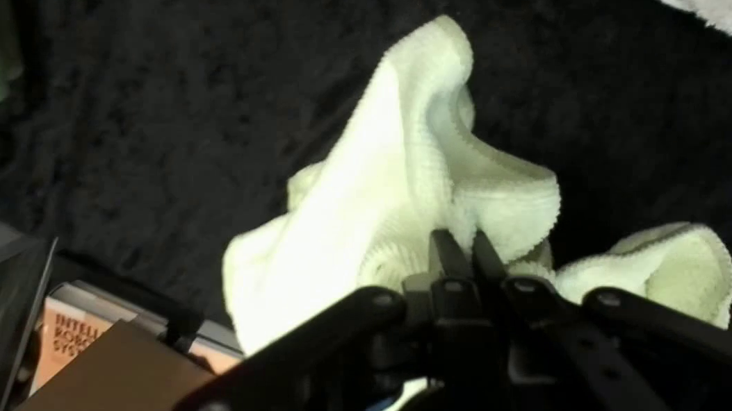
* **the surface at (83,77) distance from lens:** 263 millimetres
* **range to the crumpled pale yellow-green cloth seen at (366,206):** 184 millimetres
* **3D dist the surface at (232,403) to the crumpled pale yellow-green cloth seen at (366,206):** 104 millimetres
* **sensor-to-surface at (410,171) distance:** 171 millimetres
* **camera-to-surface at (92,88) distance:** 265 millimetres
* **distance from camera to the surface at (697,213):** 224 millimetres
* **the surface at (167,321)/the surface at (232,403) farther from lens:** the surface at (167,321)
* **point-to-point distance the surface at (83,77)–the surface at (76,289):** 670 millimetres
